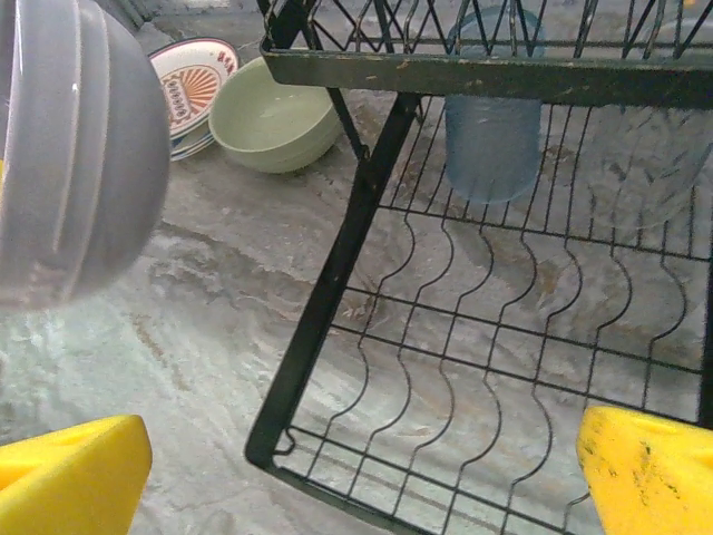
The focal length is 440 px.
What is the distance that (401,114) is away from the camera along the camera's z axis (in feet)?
1.44

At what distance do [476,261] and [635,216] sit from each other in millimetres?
136

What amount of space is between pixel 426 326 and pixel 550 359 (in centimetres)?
10.5

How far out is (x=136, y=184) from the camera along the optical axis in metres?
0.19

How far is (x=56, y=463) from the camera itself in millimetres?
69

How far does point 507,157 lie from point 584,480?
25.0 centimetres

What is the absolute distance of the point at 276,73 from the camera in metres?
0.22

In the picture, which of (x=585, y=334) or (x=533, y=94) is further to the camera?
(x=585, y=334)

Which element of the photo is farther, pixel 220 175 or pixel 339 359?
pixel 220 175

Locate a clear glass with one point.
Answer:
(646, 167)

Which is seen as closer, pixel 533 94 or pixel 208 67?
pixel 533 94

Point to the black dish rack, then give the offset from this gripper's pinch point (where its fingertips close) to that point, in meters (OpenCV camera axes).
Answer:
(334, 268), offset (-0.020, -0.035, 0.267)

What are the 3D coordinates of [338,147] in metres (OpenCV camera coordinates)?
(-0.023, -0.141, 0.508)

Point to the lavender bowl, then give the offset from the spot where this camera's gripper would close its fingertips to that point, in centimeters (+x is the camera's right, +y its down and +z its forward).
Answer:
(67, 156), offset (-10.9, -7.7, 6.7)

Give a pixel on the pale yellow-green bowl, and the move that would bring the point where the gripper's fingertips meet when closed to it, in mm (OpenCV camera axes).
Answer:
(271, 117), offset (-110, -225, 453)

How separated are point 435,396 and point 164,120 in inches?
11.08

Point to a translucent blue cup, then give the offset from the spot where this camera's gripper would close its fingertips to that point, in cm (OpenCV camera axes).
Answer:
(490, 134), offset (10.0, -13.8, 23.8)

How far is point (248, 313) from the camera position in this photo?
0.44 m

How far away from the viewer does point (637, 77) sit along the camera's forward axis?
154mm

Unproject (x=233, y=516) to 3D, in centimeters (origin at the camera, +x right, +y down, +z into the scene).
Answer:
(-10.3, 20.6, 35.8)

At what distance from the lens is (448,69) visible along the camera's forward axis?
181mm

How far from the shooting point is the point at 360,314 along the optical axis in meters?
0.41
